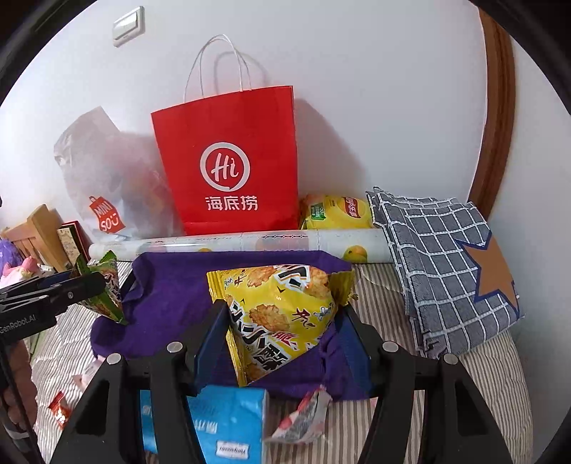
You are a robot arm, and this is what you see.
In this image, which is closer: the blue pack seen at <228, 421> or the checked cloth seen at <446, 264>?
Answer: The blue pack
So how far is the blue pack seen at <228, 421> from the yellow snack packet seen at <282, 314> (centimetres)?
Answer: 13.4 centimetres
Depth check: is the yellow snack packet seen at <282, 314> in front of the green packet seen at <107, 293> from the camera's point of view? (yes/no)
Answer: Yes
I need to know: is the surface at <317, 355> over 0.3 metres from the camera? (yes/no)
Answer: No
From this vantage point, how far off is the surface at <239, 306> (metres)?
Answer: 0.098 metres
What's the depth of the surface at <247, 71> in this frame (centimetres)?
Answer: 29.6 centimetres
